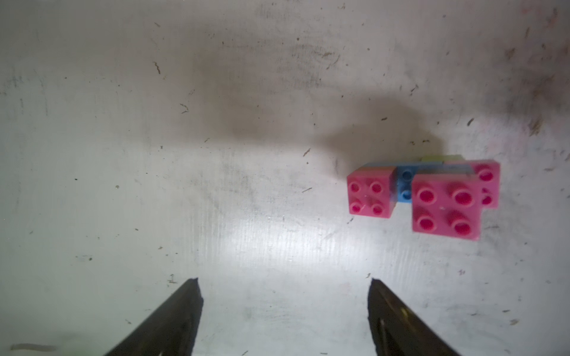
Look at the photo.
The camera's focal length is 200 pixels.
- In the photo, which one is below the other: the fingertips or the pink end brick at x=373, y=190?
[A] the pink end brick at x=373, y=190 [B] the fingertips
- B
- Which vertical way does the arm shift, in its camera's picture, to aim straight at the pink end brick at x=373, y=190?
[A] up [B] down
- A
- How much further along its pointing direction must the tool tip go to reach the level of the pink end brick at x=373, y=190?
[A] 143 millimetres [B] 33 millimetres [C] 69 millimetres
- C
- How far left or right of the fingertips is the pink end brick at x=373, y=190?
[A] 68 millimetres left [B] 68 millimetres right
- B
